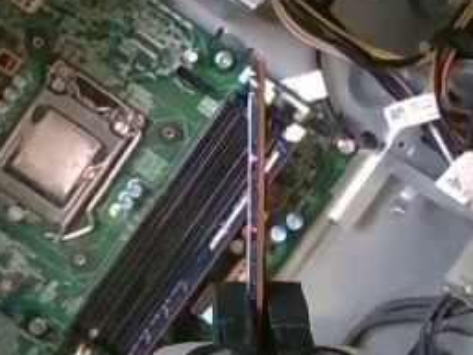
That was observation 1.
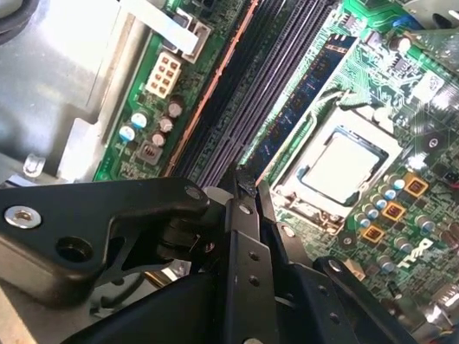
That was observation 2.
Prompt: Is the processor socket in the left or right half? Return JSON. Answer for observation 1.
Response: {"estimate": "left"}

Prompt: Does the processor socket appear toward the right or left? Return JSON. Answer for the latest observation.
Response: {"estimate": "right"}

